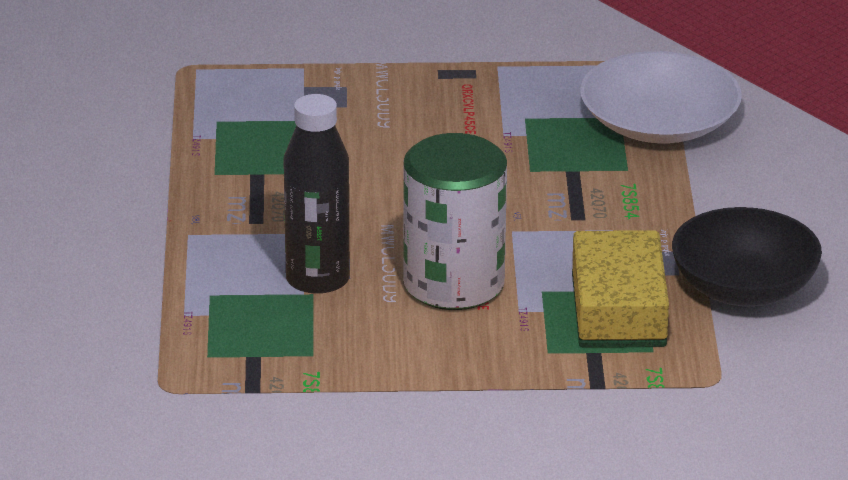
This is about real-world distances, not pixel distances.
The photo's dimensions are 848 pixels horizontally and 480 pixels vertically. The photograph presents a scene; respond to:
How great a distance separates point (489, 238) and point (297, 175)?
0.144 metres

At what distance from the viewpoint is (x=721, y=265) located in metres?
2.638

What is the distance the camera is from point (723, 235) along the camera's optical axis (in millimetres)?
2649

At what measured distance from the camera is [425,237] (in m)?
2.563

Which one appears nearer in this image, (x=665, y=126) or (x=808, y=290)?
(x=808, y=290)

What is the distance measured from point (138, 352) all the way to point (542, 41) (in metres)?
0.533

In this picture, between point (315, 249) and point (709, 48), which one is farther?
point (709, 48)

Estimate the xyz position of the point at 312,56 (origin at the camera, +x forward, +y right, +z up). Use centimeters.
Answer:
(289.7, -9.0, 14.8)

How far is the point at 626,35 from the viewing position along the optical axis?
2.927 meters

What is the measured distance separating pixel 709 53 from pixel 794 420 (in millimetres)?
2091

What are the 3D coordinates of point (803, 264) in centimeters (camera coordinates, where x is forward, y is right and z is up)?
(261.9, 27.7, -1.8)

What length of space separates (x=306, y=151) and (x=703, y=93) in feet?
1.363

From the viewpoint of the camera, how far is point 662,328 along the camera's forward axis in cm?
254.7

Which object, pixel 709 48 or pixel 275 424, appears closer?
pixel 275 424

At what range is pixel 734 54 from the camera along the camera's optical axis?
14.899 ft

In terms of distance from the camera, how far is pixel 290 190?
257.3 centimetres

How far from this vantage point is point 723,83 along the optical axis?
111.11 inches
